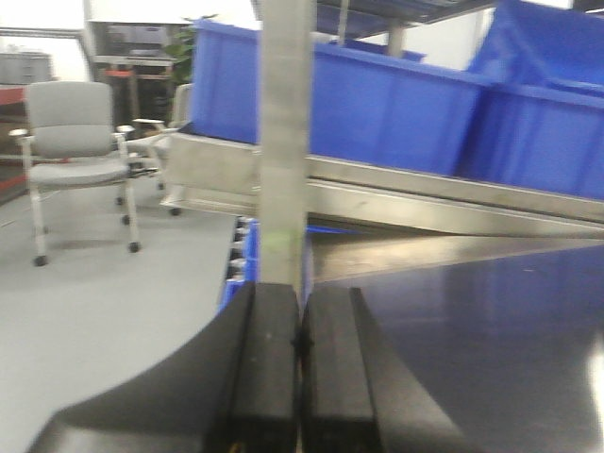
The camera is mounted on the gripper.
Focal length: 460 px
Q: Relative to the camera, is pixel (520, 256) nearer than pixel (391, 427)? True or false?
A: False
Q: Depth estimate for the upright post seen at (284, 142), please. Use millimeters.
A: The camera is 586mm from the upright post seen at (284, 142).
Q: Need depth of pixel (506, 66) from the camera. Use millimeters.
A: I'd estimate 836mm.
Q: depth from camera for pixel (64, 254)
Use millimeters.
A: Roughly 2435mm.
Q: what depth is pixel (254, 98) at
Use millimeters.
A: It's about 725mm away.
Q: Let me know the depth of pixel (409, 87). Use millimeters.
A: I'd say 731mm.
Q: Give me the depth of pixel (470, 224). Use millimeters.
A: It's 659mm away.
Q: What's the length of the vector from pixel (254, 98) to the upright post seen at (284, 142) in millimeters?
A: Estimated: 170mm.
